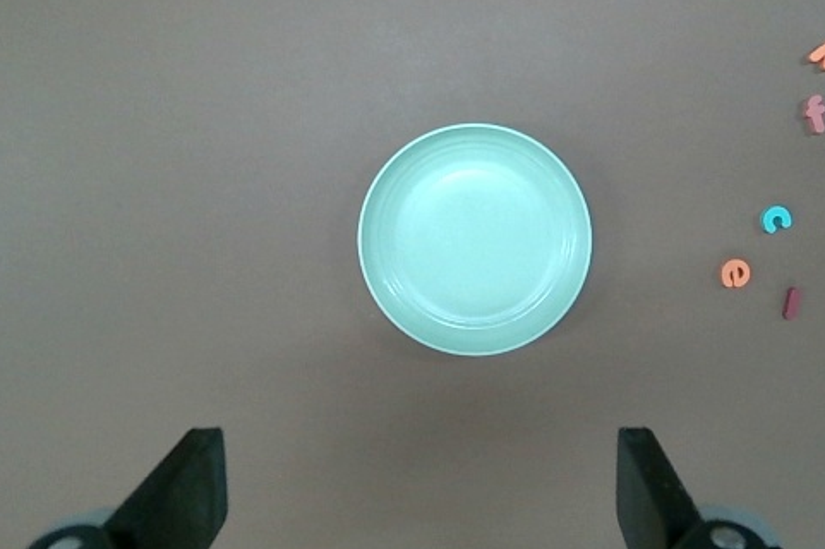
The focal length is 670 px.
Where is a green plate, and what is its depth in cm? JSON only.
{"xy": [477, 234], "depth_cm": 58.0}
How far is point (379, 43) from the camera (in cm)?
57.8
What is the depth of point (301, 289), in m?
0.587
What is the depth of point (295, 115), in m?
0.580
